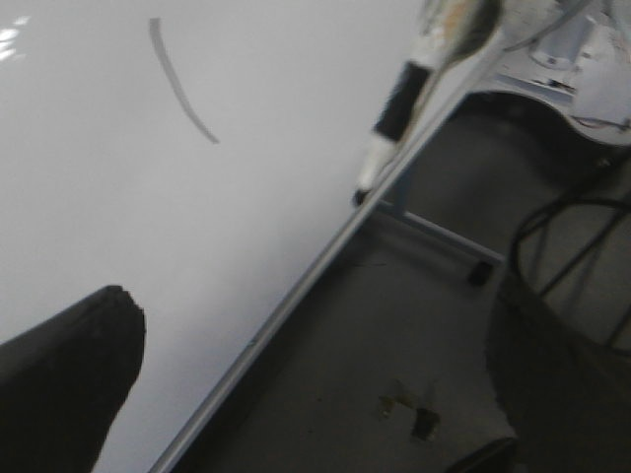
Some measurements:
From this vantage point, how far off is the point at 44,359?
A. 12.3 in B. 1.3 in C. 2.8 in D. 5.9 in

C.

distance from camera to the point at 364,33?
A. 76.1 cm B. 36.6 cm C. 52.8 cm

C.

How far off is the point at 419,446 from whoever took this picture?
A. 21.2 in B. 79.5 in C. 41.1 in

C.

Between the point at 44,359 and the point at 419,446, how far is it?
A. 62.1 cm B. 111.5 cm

B.

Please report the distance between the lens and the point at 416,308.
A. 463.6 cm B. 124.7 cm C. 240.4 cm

B.

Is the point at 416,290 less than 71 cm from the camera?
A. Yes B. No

B.

